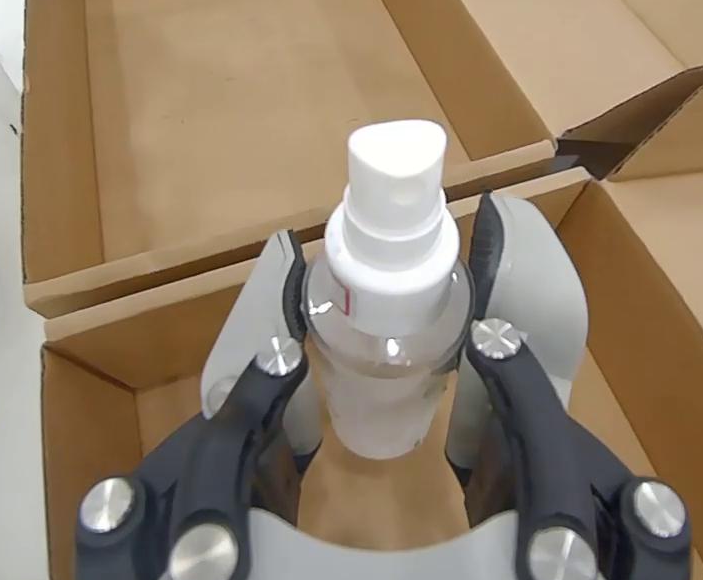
Which is the more distant of the spot at pixel (555, 181) and the spot at pixel (366, 372)?
spot at pixel (555, 181)
From where this photo was taken, how far away is the spot at pixel (35, 508)? Report lengths in centimetres.
21.4
Where along the depth axis is the spot at pixel (646, 197), counting from the camera? Report lengths in centimetres.
18.0
